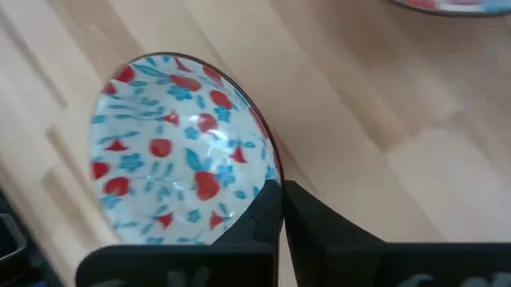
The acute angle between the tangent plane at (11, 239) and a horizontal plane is 85 deg.
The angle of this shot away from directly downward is 21 deg.
